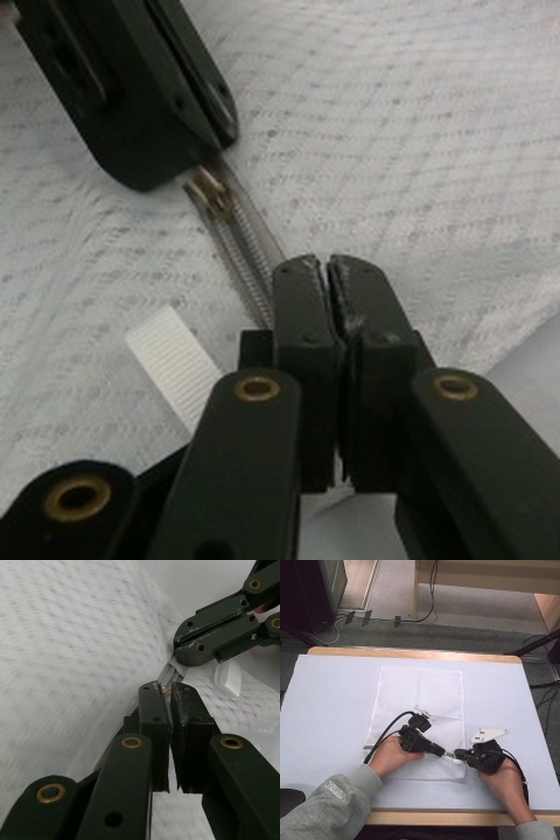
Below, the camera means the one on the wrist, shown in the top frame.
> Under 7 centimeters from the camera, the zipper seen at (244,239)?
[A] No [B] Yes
[A] No
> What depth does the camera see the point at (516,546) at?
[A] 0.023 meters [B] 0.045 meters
[B] 0.045 meters
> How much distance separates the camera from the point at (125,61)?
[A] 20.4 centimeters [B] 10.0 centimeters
[B] 10.0 centimeters
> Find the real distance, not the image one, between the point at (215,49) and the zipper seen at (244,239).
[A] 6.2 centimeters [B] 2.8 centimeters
[A] 6.2 centimeters
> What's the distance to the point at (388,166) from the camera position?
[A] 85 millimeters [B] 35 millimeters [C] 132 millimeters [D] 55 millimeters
[C] 132 millimeters
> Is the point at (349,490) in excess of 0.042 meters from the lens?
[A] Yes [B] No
[A] Yes
